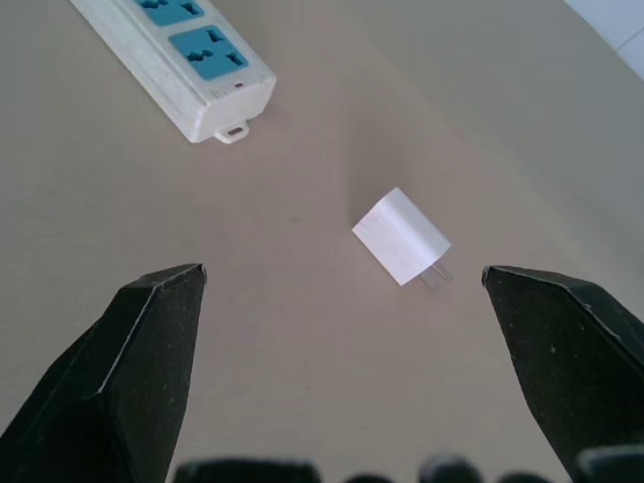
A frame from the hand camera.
Question: Along the viewing direction, how far away is the spot at 549,374?
Answer: approx. 3.2 inches

Question: the spot at 134,53 or the spot at 552,301 nearer to camera
Answer: the spot at 552,301

Question: Need depth of the spot at 500,252 from the camera.
Answer: approx. 12.6 inches

Question: What depth does the camera see the spot at 101,184 at?
Answer: approx. 9.0 inches

